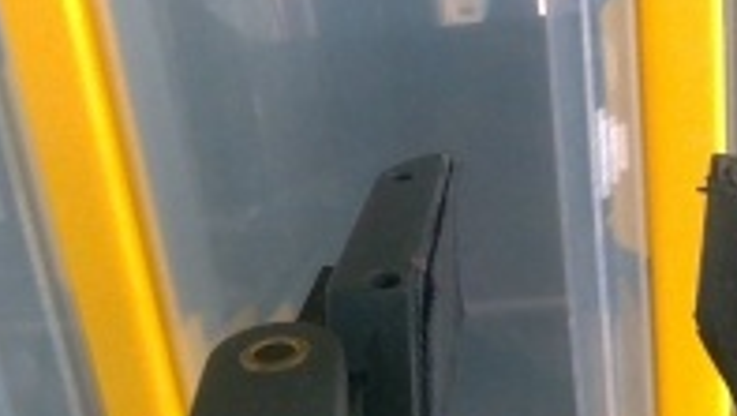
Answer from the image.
Give me the depth of pixel (31, 316).
=> 14.2 centimeters
Depth of pixel (641, 43) from the viewer?
=> 11.2 centimeters
Distance from camera to pixel (671, 84): does it exceed 20 centimeters?
=> Nope
Pixel (611, 211) closer than 5.8 centimeters to the lens?
=> Nope
How far back from the lens is pixel (630, 80)?
=> 11.3 centimeters
Check: pixel (604, 237) nearer than 30 centimeters to camera?
=> Yep
